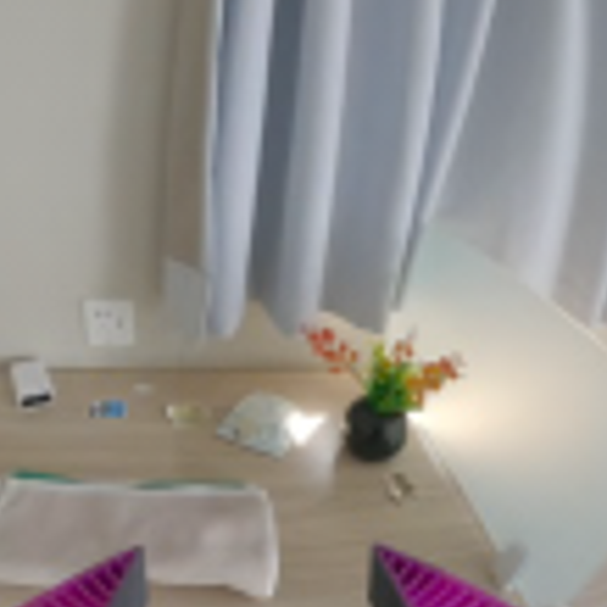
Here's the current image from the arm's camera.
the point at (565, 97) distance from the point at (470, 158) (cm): 24.4
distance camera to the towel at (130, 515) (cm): 51.3
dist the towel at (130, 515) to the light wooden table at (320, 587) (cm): 24.2
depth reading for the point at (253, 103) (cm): 60.3
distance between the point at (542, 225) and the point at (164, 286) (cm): 70.0
